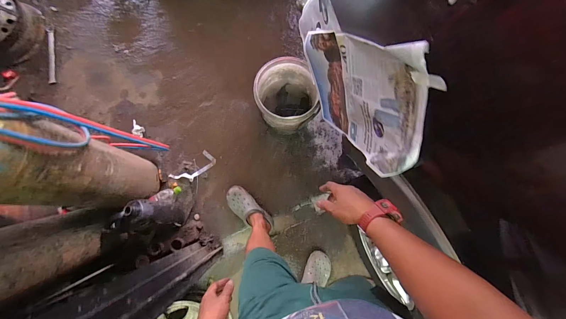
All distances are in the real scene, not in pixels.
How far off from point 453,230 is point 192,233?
1.087 m

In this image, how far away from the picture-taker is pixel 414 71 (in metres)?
0.478

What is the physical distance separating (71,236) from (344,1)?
1.170 metres

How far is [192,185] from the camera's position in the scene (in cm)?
141.2

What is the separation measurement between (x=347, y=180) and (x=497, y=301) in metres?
1.168

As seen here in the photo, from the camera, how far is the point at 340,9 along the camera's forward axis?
0.678 meters

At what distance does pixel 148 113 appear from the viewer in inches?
58.11

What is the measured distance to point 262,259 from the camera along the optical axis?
0.823m

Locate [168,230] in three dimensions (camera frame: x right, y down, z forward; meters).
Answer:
(-0.539, 0.332, 1.295)

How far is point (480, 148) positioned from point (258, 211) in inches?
38.00

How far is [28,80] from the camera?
4.739ft

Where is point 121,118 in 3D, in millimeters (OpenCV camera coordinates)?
(-847, -217, 1440)

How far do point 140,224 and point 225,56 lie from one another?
3.208 ft

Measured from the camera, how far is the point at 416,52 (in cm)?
44.7

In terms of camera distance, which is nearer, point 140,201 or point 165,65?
point 140,201

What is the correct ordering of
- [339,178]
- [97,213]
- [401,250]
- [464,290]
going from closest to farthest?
[464,290]
[401,250]
[97,213]
[339,178]

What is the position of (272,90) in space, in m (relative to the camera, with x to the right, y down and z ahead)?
(-0.054, -0.347, 1.373)

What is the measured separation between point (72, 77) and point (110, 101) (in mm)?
255

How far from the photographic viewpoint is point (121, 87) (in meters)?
1.482

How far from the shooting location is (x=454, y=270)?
356 millimetres

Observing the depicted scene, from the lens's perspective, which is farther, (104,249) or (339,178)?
(339,178)

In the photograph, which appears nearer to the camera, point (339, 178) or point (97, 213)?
point (97, 213)

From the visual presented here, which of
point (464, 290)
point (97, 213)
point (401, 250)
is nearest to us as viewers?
point (464, 290)
